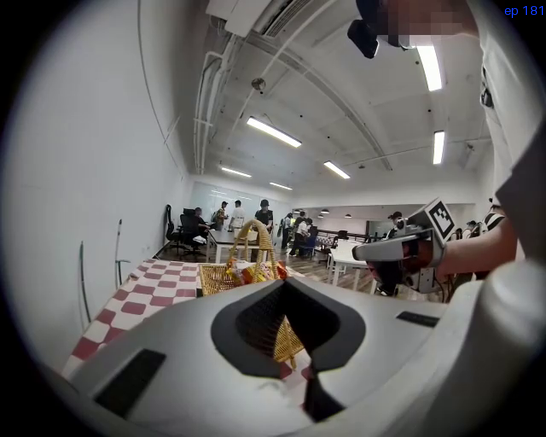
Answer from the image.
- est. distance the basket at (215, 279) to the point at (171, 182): 11 ft.
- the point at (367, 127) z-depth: 7 ft.
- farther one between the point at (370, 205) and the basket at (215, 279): The point at (370, 205).
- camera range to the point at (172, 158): 7 ft.
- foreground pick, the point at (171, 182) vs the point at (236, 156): The point at (171, 182).
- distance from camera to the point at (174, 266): 2 ft.
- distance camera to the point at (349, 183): 15 ft.
